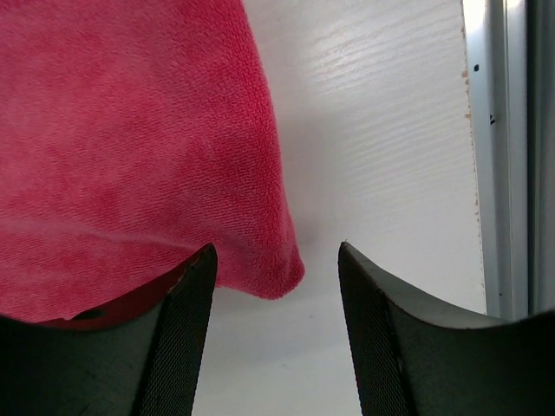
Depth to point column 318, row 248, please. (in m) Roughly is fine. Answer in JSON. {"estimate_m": 0.18}
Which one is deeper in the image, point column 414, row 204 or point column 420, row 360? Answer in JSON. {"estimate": "point column 414, row 204"}
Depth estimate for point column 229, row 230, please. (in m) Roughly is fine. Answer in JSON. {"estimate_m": 0.15}
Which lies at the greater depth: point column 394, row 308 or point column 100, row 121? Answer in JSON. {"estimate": "point column 100, row 121"}
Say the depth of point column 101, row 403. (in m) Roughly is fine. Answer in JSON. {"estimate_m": 0.06}
